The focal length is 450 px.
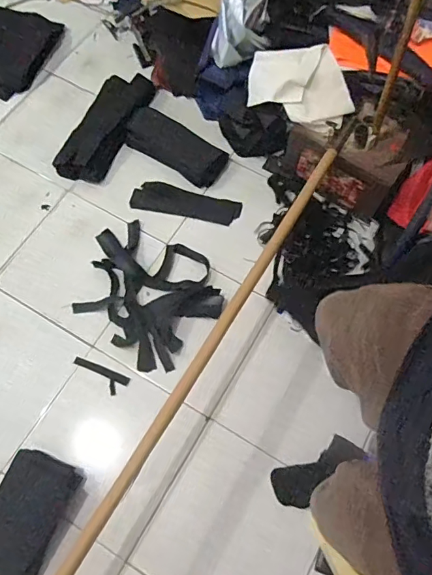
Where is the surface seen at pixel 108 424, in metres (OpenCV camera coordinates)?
(-0.298, 0.379, 1.234)

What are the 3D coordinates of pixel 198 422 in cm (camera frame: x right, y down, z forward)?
(-4.9, 36.9, 122.5)

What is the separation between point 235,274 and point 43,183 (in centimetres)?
71.8

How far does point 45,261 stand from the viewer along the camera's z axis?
4.583ft

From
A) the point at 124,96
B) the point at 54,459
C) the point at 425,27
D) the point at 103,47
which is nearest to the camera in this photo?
the point at 54,459

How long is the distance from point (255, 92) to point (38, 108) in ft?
2.62

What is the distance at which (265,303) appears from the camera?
1339mm

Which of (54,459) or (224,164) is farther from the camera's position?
(224,164)

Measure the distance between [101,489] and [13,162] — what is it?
43.09 inches

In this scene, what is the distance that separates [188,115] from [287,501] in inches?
50.75

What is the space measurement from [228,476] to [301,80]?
1.15m

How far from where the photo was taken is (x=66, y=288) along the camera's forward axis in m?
1.36

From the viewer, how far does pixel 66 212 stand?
1466mm

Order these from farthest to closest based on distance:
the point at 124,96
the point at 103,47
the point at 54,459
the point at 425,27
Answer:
the point at 103,47 → the point at 124,96 → the point at 425,27 → the point at 54,459

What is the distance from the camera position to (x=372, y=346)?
64.1 cm

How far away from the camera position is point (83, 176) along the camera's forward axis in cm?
149.2

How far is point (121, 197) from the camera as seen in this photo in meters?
1.50

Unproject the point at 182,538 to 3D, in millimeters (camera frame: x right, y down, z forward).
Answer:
(-85, 638, 1134)

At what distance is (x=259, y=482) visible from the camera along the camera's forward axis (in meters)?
1.16

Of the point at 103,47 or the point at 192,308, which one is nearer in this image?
the point at 192,308

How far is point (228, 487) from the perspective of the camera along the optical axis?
1166mm

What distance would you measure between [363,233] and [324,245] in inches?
5.28
